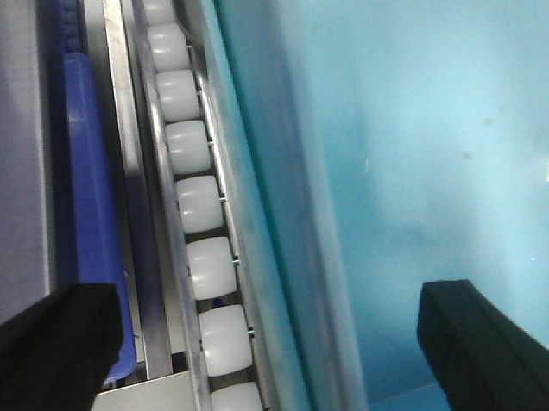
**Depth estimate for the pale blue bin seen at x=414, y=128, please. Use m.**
About 0.208 m from the camera.

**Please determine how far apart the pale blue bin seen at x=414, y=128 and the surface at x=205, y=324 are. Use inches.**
I get 5.6 in.

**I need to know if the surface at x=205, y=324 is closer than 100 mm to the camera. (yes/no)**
No.

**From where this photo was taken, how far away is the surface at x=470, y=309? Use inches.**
3.8 in.

